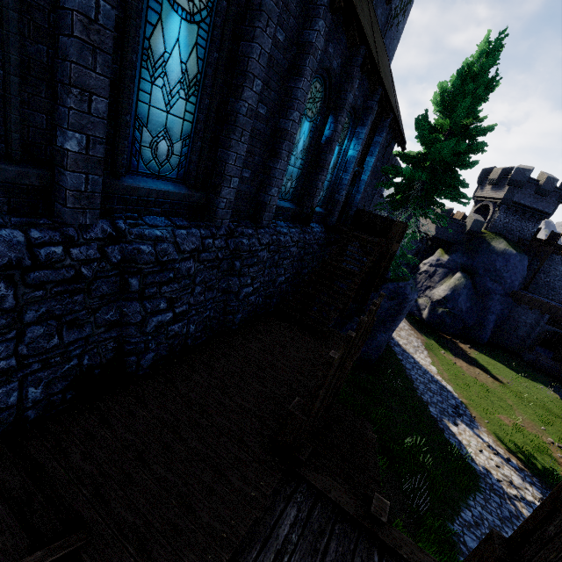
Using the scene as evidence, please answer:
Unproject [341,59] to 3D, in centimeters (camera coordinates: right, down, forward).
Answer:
(187, -690, 875)

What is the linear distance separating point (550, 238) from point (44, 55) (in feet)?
147

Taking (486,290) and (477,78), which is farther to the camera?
(486,290)

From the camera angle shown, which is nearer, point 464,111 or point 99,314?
point 99,314

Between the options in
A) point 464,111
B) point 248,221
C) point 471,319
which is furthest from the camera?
point 471,319

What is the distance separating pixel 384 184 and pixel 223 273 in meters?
13.2

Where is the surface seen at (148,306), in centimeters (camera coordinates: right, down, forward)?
(-249, 47, 529)

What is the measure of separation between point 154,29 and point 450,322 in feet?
104

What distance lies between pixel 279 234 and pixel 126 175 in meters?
5.20

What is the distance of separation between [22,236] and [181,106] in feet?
11.0

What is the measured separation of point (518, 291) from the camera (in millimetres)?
28469

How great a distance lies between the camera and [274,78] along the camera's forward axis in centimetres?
665

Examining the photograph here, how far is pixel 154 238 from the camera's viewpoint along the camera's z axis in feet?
16.8

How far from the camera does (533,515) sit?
10.9 feet

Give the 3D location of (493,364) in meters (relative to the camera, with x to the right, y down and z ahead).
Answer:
(18.36, 7.26, 24.33)

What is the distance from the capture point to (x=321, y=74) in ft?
26.9

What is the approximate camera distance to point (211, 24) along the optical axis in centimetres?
490

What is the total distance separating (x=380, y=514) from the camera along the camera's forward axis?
169 inches

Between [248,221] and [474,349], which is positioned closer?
[248,221]

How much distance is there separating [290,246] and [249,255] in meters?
2.48

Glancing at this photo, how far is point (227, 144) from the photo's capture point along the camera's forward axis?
593 cm

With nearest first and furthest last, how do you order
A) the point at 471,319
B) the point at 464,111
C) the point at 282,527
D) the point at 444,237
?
the point at 282,527 → the point at 464,111 → the point at 471,319 → the point at 444,237

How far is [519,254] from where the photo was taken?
28.8 m
